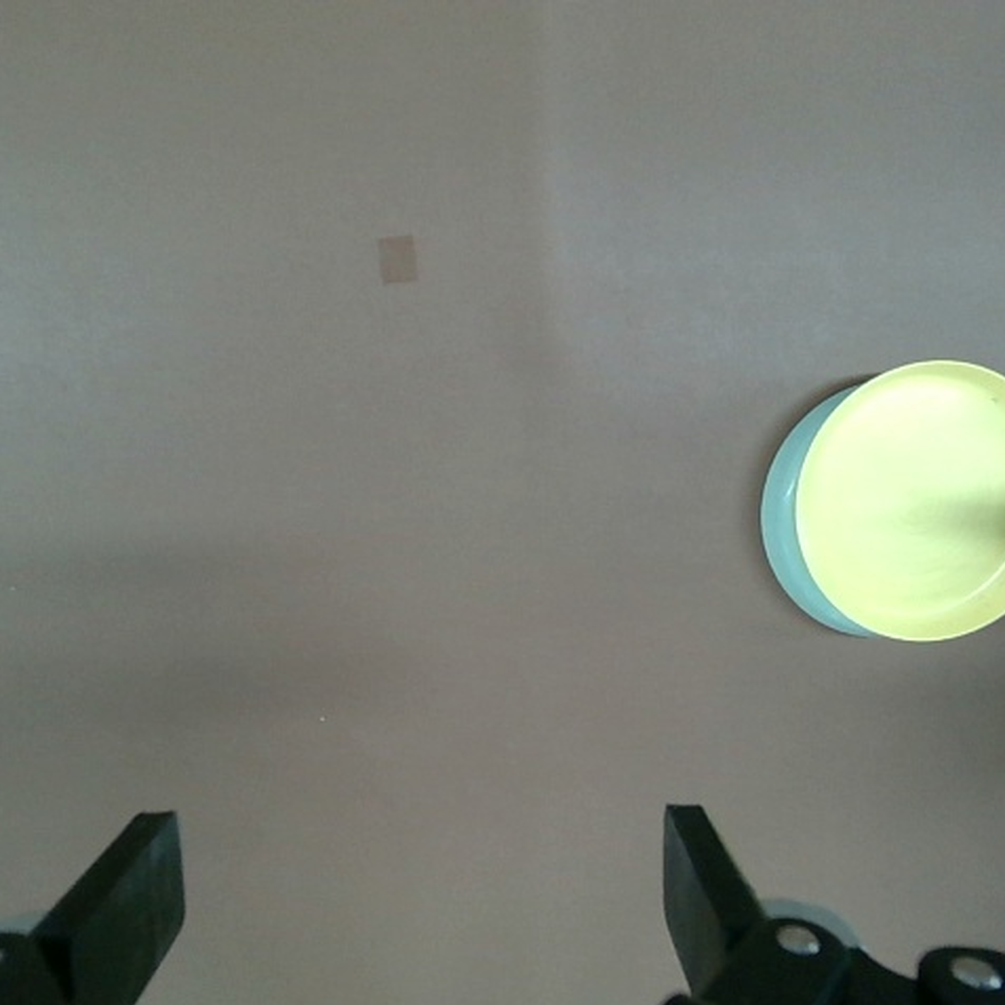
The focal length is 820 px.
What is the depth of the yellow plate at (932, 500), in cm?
54.1
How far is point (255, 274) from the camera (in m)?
0.53
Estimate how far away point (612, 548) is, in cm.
56.3
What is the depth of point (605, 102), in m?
0.52
